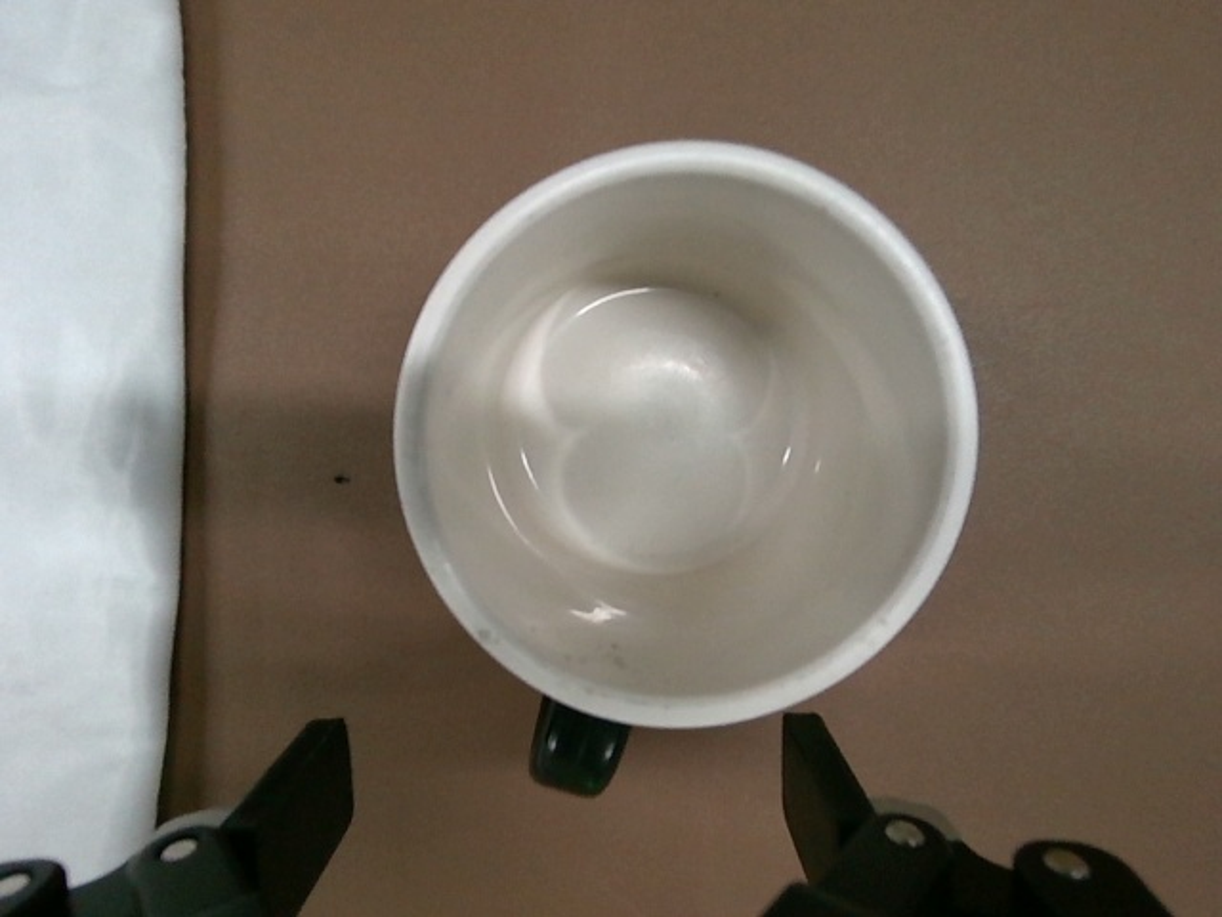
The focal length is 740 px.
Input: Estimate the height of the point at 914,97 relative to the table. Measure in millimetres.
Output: About 0 mm
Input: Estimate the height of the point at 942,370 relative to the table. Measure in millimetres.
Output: About 87 mm
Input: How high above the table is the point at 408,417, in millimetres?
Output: About 87 mm
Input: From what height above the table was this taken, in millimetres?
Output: About 206 mm
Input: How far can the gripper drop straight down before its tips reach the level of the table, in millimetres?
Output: About 49 mm
